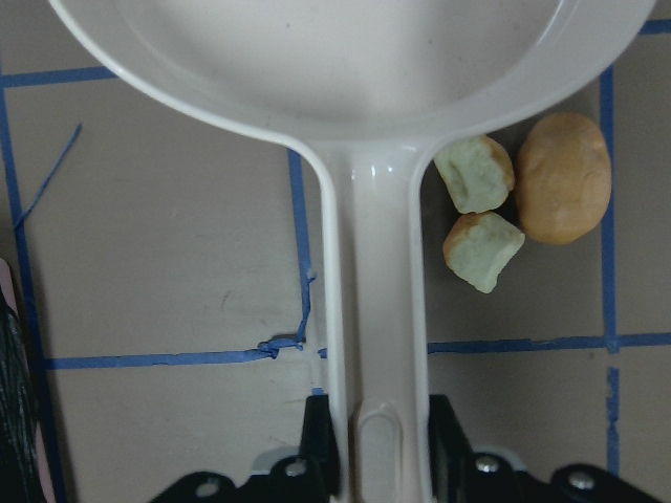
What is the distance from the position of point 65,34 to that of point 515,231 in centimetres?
37.8

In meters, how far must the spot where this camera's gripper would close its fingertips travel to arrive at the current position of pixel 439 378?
0.254

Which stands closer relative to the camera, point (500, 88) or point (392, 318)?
point (392, 318)

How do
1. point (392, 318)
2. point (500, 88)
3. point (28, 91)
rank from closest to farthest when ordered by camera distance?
point (392, 318) < point (500, 88) < point (28, 91)

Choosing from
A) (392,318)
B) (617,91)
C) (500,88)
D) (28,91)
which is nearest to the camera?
(392,318)

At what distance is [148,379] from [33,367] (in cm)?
10.3

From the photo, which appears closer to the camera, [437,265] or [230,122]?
[230,122]

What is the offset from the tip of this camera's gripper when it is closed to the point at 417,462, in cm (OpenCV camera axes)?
(1.2, 0.6, -1.2)

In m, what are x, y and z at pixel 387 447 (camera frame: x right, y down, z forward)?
(0.015, 0.060, 0.149)

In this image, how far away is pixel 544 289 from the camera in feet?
1.264

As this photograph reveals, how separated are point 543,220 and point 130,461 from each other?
1.286 ft

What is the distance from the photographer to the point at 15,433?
1.279 feet

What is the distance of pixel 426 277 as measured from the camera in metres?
0.390

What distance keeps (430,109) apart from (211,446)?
347 mm

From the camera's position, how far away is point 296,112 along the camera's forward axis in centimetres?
20.1

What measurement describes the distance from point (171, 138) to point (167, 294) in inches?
5.02

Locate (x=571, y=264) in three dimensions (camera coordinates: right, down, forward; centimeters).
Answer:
(18.3, 0.9, 38.1)

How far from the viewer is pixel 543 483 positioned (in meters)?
0.115

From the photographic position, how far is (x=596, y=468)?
0.107 meters

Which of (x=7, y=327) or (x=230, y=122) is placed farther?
(x=7, y=327)

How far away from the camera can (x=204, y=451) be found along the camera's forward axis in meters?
0.419

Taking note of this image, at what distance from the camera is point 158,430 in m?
0.420

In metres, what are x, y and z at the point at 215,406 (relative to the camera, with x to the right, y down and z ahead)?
(-0.105, 0.130, 0.414)

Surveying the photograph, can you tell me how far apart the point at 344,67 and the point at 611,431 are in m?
0.369

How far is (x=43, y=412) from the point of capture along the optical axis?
0.424 metres

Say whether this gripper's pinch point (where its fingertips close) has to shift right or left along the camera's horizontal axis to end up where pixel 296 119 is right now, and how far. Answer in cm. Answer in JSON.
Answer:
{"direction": "left", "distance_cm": 2.9}

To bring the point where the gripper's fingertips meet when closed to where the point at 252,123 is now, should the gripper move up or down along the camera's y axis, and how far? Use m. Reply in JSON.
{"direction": "up", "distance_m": 0.101}
